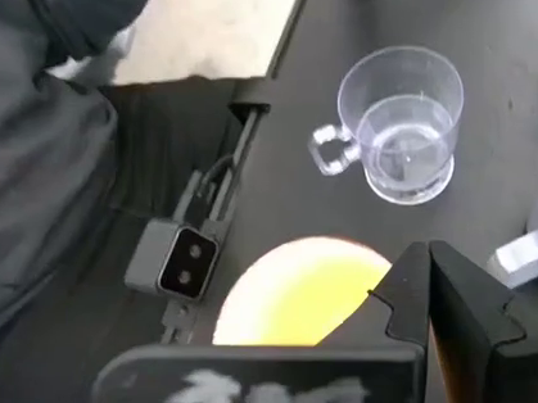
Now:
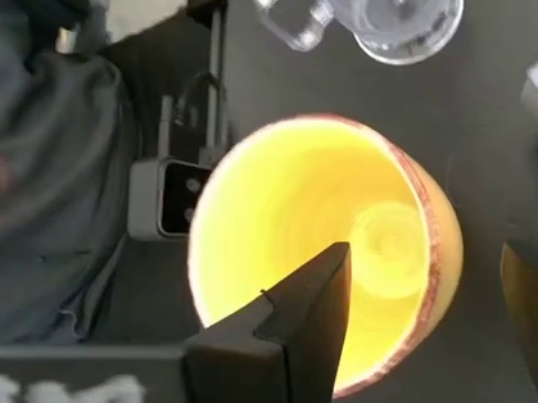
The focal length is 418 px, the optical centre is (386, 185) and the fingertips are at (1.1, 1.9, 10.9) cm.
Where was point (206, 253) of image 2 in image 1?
[237, 313]
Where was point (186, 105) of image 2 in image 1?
[208, 182]
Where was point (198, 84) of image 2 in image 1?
[222, 166]
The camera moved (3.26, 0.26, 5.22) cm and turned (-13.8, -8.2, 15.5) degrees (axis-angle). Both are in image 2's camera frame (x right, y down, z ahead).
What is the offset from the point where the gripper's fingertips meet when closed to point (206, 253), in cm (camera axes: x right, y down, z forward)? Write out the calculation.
Match in image 1: (237, 313)
Lens distortion: small
With the camera's turn undone = (237, 313) rotated by (13.8, 8.2, -15.5) degrees = (330, 231)
Disparity in x = 330 - 206 = 124 px
Pixels from centre = 330 - 386 = -56 px
Depth = (focal length * move right - pixels from centre * move ahead) / disparity = (418 * 3.26 - (-56) * 5.22) / 124 = (1362.68 - (-292.32)) / 124 = 1655 / 124 = 13.3 cm
Right of the camera = (x - centre x) * depth / focal length = (206 - 386) * 13.3 / 418 = -5.7 cm
Down from the camera = (y - centre y) * depth / focal length = (253 - 185) * 13.3 / 418 = 2.2 cm
Offset = (right, down, depth) - fingertips = (-5.7, 2.2, 13.3) - (1.1, 1.9, 10.9) = (-6.8, 0.3, 2.4) cm
If I closed now, would that point be between the fingertips? no
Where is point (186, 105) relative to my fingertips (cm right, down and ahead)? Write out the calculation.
Match in image 1: (208, 182)
Lens distortion: small
With the camera's turn undone = (208, 182) rotated by (13.8, 8.2, -15.5) degrees = (264, 122)
Disparity in x = 264 - 186 = 78 px
Pixels from centre = 264 - 386 = -122 px
Depth = (focal length * move right - pixels from centre * move ahead) / disparity = (418 * 3.26 - (-122) * 5.22) / 78 = (1362.68 - (-636.84)) / 78 = 1999.52 / 78 = 25.6 cm
Right of the camera = (x - centre x) * depth / focal length = (186 - 386) * 25.6 / 418 = -12.2 cm
Down from the camera = (y - centre y) * depth / focal length = (105 - 185) * 25.6 / 418 = -4.9 cm
Offset = (right, down, depth) - fingertips = (-12.2, -4.9, 25.6) - (1.1, 1.9, 10.9) = (-13.3, -6.8, 14.7) cm
If I closed now, would that point be between the fingertips? no
